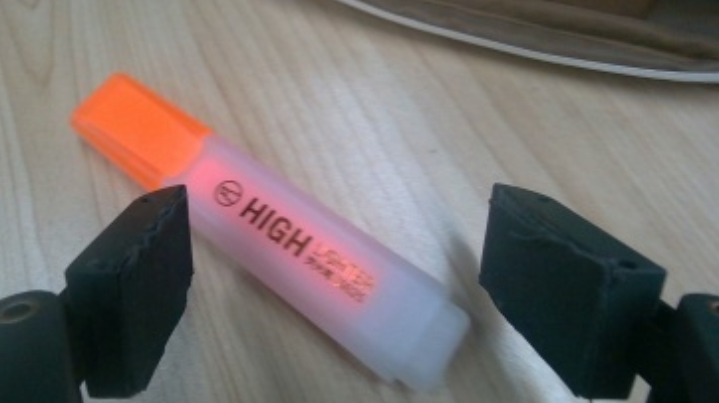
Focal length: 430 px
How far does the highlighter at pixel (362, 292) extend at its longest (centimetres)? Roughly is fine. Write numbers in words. twelve centimetres
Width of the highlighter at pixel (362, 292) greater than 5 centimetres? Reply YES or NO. NO
